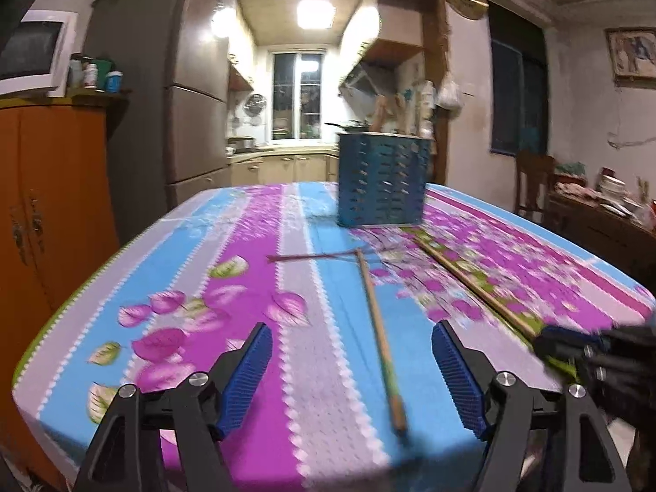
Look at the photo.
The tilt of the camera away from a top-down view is 68 deg.
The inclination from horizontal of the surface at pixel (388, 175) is 88 deg.
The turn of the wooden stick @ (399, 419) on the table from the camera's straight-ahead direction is 7 deg.
